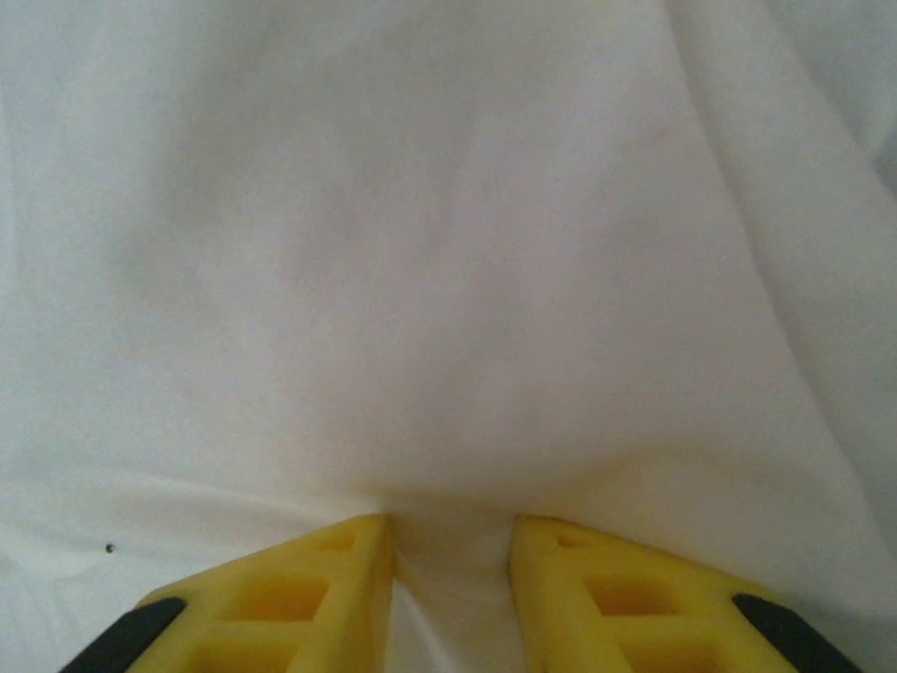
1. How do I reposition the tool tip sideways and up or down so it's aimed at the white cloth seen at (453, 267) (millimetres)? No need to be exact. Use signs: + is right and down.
(-1, -43)
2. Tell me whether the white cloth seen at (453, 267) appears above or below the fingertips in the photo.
above
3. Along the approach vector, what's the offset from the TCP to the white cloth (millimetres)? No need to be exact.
16
